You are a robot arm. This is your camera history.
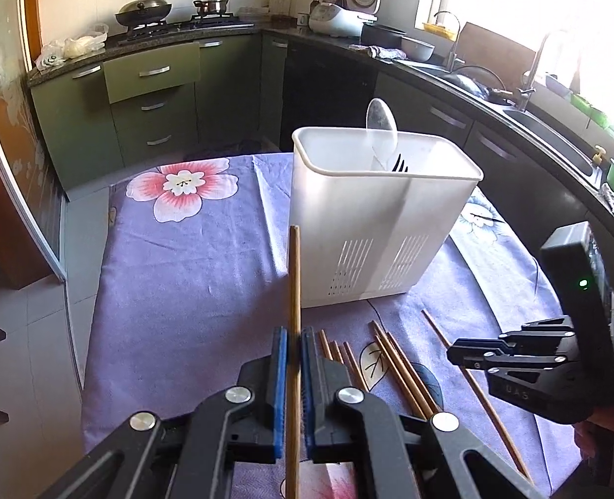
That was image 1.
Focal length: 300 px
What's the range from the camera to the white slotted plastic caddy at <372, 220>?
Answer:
Depth: 210 mm.
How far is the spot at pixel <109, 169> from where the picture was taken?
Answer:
Roughly 1425 mm.
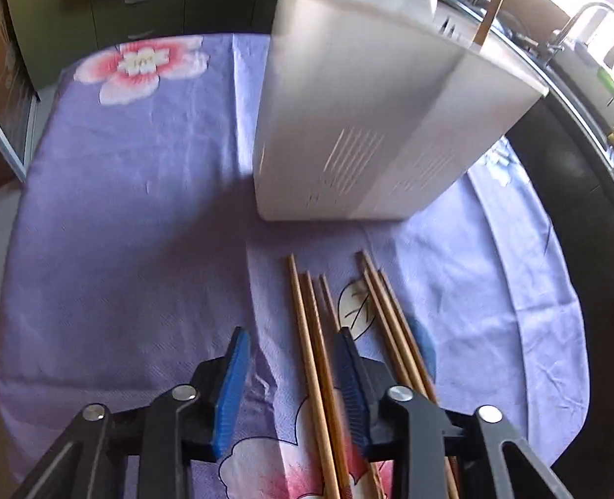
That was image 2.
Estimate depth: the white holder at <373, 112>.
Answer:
124 mm, roughly.
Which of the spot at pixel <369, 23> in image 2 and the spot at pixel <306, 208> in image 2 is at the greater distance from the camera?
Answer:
The spot at pixel <306, 208> in image 2 sits farther back.
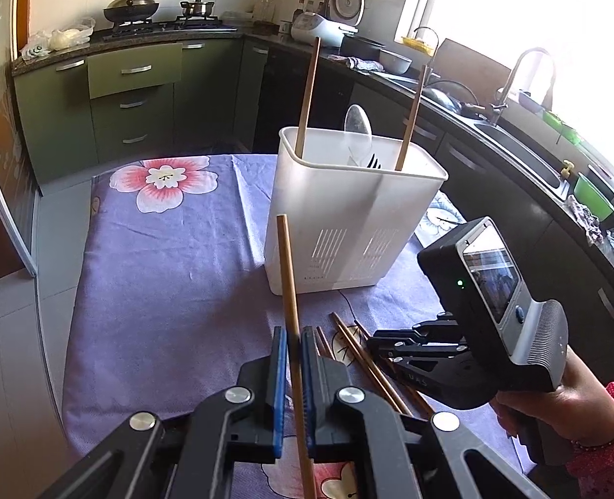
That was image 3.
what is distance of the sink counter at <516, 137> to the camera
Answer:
Maybe 1002 mm.
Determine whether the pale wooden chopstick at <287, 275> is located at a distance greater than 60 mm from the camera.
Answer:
Yep
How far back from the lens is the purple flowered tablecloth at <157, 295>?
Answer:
Its depth is about 273 mm.
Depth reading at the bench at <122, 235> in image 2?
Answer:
I'd say 179 mm.
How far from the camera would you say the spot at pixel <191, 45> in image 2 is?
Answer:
I'd say 289 mm.
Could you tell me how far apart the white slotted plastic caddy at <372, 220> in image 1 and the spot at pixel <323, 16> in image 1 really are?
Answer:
Somewhere around 1451 mm.
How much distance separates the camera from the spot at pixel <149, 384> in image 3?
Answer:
Looks like 211 mm.
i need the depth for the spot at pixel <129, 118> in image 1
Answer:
Roughly 1289 mm.
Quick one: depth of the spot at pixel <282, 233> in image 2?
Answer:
Somewhere near 209 mm.
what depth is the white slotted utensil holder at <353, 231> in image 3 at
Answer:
I'd estimate 259 mm.
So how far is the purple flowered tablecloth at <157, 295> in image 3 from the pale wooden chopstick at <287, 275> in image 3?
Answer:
~197 mm
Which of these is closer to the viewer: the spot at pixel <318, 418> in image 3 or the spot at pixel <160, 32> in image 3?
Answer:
The spot at pixel <318, 418> in image 3 is the nearer one.
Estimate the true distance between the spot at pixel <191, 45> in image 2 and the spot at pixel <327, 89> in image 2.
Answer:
Close to 298 mm.
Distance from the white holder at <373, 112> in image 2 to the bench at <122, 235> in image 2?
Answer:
Roughly 173 mm in a straight line.
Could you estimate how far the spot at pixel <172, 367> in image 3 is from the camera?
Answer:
Its depth is about 228 mm.
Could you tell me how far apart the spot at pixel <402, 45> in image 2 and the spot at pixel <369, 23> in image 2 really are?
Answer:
16 mm
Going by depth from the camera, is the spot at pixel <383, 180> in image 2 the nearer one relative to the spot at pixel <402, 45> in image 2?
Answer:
Nope
